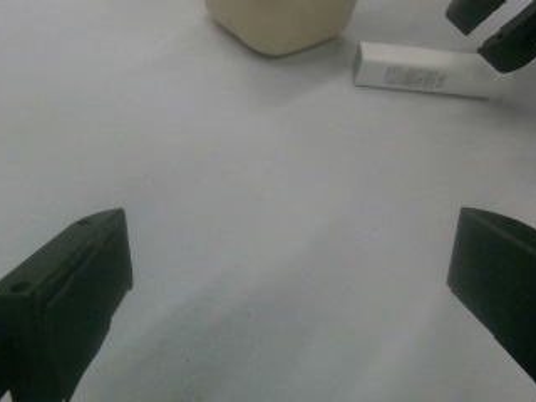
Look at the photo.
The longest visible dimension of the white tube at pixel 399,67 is 9.1 cm.
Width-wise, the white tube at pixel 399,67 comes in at 2.3 cm.
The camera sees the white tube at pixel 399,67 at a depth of 21.0 cm.
